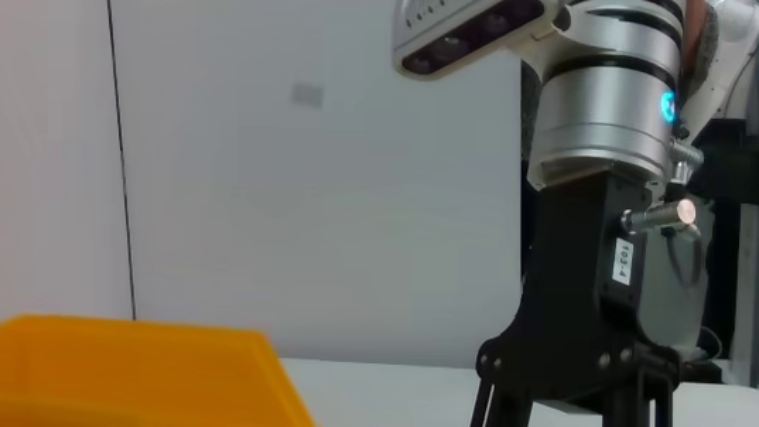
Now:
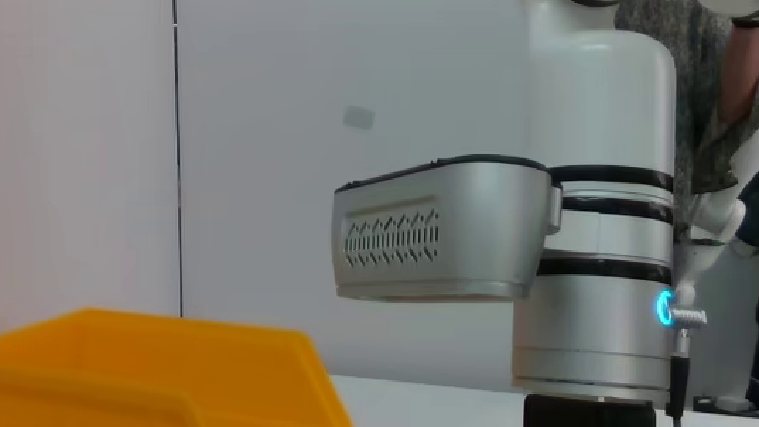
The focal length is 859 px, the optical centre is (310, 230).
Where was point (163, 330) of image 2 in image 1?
[111, 335]
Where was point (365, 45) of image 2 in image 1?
[310, 20]
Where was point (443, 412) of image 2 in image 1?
[405, 395]
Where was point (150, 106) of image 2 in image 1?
[87, 92]
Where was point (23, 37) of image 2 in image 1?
out of view
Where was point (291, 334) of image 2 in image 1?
[246, 334]
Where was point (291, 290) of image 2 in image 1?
[246, 276]
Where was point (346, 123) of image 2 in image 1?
[294, 101]
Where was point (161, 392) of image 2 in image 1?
[109, 412]
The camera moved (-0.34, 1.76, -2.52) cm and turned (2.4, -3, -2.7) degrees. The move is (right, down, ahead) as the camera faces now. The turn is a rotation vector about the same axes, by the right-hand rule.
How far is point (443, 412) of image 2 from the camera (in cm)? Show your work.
Match in image 1: (405, 395)
Lens distortion: small
Without the rotation = (405, 395) rotated by (-2.4, 3, 2.7) degrees = (443, 439)
Shift in y = 439 − 412 = 27 px
Pixels from centre = 439 − 230 = 209 px
Depth = (focal length × move down − pixels from centre × move ahead) / shift = (859 × 1.76 − 209 × (-2.52)) / 27 = (1511.84 − (-526.68)) / 27 = 2038.52 / 27 = 75.5 cm
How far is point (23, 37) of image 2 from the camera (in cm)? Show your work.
Match in image 1: out of view, so can't triangulate
Depth ≈ 68.3 cm
